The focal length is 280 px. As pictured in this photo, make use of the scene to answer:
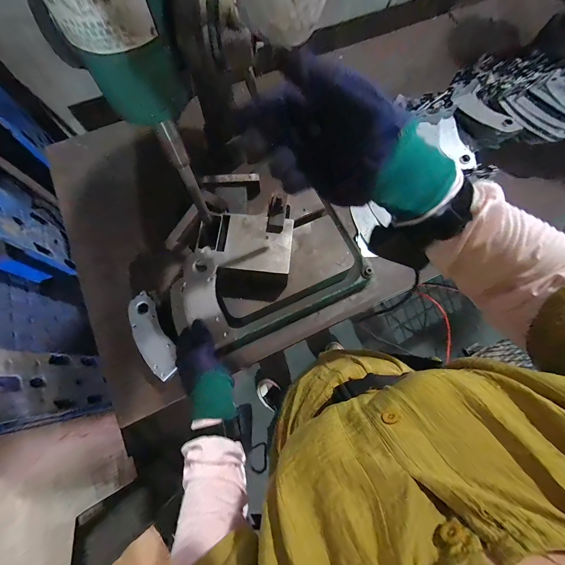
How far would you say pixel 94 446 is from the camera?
3.030 feet

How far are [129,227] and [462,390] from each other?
2.668 ft

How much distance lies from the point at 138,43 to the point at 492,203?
32.1 cm

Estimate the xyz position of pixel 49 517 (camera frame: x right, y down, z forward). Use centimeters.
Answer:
(-57.9, 58.4, 69.0)

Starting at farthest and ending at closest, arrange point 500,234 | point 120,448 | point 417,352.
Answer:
1. point 417,352
2. point 120,448
3. point 500,234

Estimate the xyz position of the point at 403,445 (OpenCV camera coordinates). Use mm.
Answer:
(89, 120, 204)

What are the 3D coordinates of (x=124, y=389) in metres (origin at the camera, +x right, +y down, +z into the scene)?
(-0.327, 0.222, 0.576)

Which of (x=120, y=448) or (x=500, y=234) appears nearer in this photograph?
(x=500, y=234)

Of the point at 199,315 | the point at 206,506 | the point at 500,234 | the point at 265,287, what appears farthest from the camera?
the point at 265,287

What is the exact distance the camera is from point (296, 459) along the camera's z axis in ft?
0.76

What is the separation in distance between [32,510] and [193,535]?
0.65m

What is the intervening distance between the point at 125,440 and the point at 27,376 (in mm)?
668

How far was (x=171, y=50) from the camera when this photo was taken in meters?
0.24

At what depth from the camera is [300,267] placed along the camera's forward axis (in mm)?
602

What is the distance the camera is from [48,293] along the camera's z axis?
900mm

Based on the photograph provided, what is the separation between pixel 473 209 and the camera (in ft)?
0.85

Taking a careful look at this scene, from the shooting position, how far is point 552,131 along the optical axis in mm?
679

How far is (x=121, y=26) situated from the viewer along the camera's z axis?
0.664 feet

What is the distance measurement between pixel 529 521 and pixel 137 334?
0.59 m

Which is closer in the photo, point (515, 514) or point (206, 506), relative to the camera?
point (515, 514)

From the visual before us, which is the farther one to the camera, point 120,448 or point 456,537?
point 120,448

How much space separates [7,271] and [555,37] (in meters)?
1.76

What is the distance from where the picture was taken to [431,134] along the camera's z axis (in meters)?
0.72
